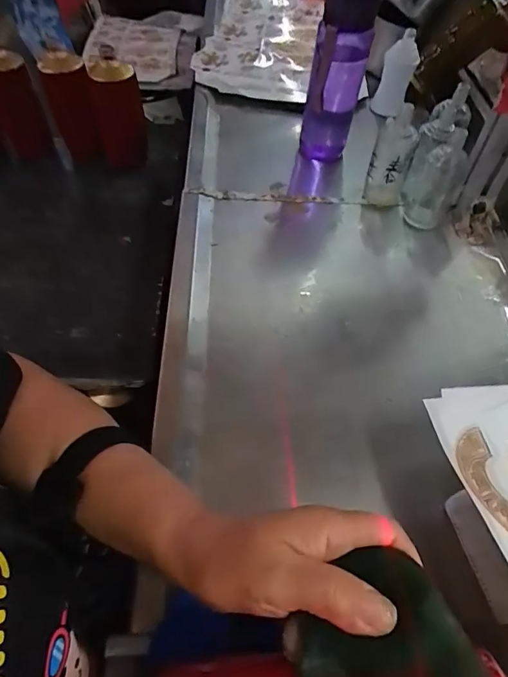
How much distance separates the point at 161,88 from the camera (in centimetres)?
121.3

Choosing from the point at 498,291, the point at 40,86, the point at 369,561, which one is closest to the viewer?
the point at 369,561

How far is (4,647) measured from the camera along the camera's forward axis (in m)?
0.202

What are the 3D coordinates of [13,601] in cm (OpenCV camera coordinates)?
(-12.0, 13.1, 21.3)

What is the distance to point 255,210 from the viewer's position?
1.895 feet

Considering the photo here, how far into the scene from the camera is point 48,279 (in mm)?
646

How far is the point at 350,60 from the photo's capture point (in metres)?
0.535

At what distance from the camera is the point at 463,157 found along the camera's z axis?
534 mm

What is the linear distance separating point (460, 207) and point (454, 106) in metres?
0.128

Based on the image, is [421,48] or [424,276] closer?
[424,276]

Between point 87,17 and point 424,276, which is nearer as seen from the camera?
point 424,276

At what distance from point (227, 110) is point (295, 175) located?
0.632 feet

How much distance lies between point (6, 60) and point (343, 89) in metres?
0.571

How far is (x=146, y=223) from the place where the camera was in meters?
0.740

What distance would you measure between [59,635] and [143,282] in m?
0.504

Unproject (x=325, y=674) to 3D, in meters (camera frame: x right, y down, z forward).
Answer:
(0.034, 0.158, 0.201)

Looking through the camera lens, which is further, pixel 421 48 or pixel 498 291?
pixel 421 48

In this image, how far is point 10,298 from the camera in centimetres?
64.4

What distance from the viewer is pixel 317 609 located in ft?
0.679

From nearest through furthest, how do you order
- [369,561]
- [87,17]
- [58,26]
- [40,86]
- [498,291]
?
1. [369,561]
2. [498,291]
3. [40,86]
4. [58,26]
5. [87,17]

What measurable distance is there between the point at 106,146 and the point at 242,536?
32.76 inches

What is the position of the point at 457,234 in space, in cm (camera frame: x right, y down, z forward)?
(27.5, -14.1, 57.7)

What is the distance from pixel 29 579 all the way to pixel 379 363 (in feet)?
1.305
